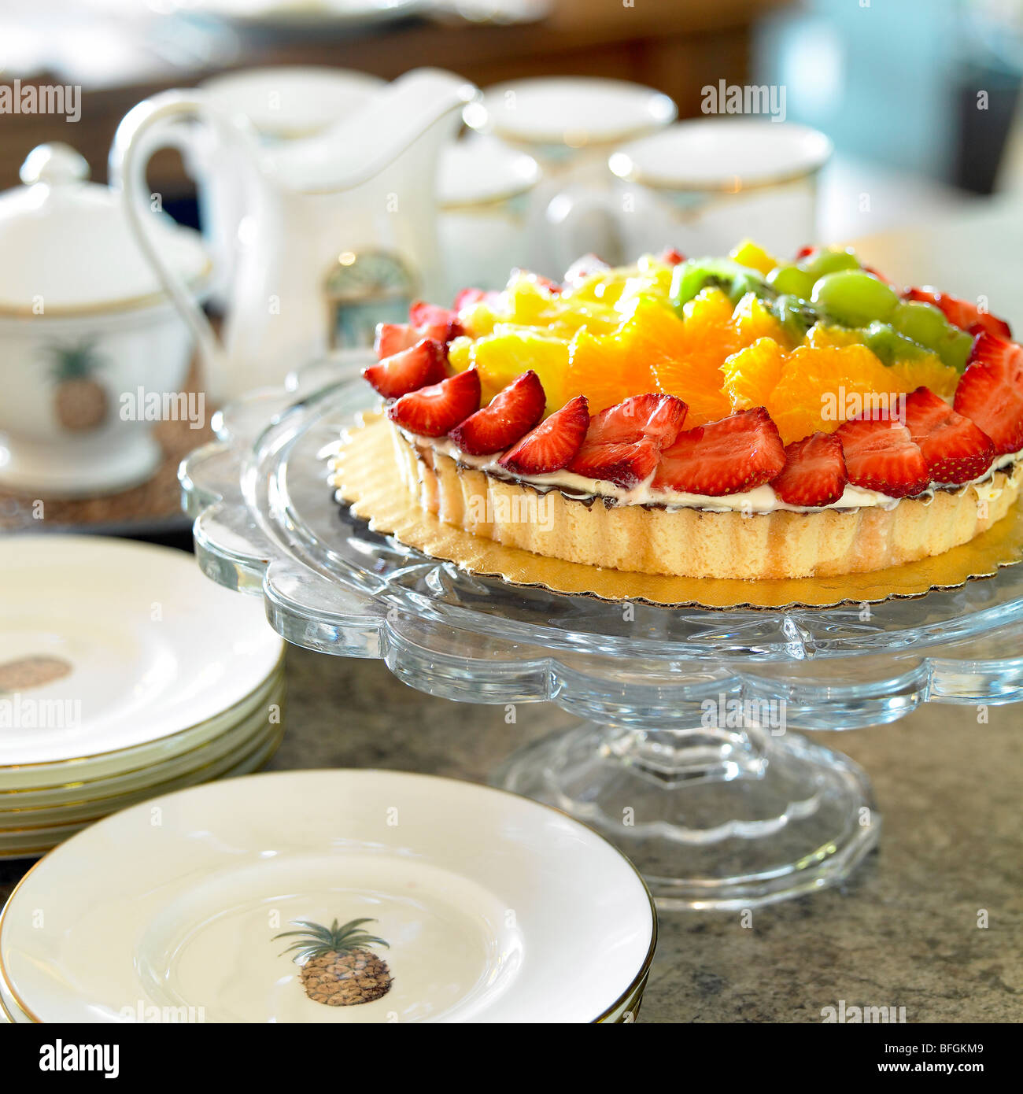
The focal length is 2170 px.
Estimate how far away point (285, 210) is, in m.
0.861
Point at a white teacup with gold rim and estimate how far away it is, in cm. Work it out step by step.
Position in the image: (697, 190)
Opposite edges: (548, 223), (829, 157)
Apparent span = √((829 - 548)² + (223 - 157)²) = 289 px
Actual span ≈ 13.0 cm
Distance from the camera = focal length × actual span / apparent span = 2170 × 13.0 / 289 = 97.6 cm
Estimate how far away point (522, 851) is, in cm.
63.8
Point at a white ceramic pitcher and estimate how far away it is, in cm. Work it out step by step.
Position in the image: (308, 223)
Opposite edges: (173, 299), (475, 95)
Apparent span = √((475 - 173)² + (299 - 95)²) = 364 px
Actual span ≈ 14.6 cm
Distance from the camera = focal length × actual span / apparent span = 2170 × 14.6 / 364 = 87.0 cm
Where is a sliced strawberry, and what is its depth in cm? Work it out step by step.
Position in the image: (723, 456)
Opposite edges: (653, 478), (781, 439)
Apparent span = √((781 - 653)² + (478 - 439)²) = 134 px
Actual span ≈ 4.0 cm
Distance from the camera = focal length × actual span / apparent span = 2170 × 4.0 / 134 = 64.8 cm
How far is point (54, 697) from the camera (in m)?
0.727
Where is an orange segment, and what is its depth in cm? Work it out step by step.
Position in the image: (827, 389)
Opposite edges: (768, 412), (891, 369)
Apparent span = √((891 - 768)² + (412 - 369)²) = 130 px
Actual span ≈ 4.0 cm
Distance from the camera = focal length × actual span / apparent span = 2170 × 4.0 / 130 = 66.8 cm
